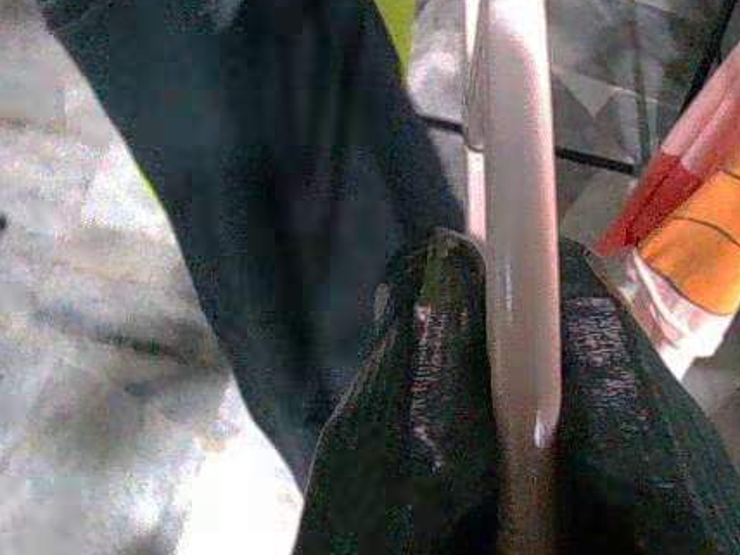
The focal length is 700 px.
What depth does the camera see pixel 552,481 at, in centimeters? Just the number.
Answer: 6
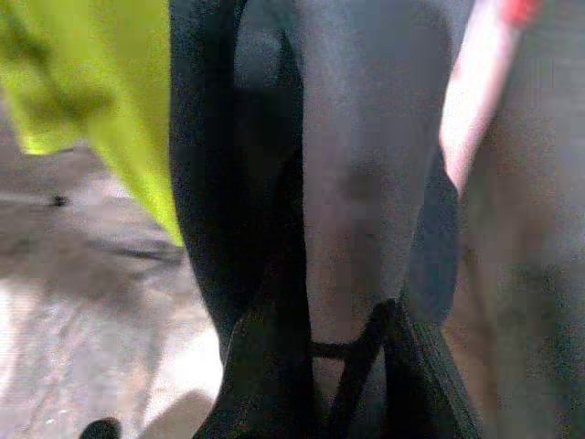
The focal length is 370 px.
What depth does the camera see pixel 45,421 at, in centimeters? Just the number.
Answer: 68
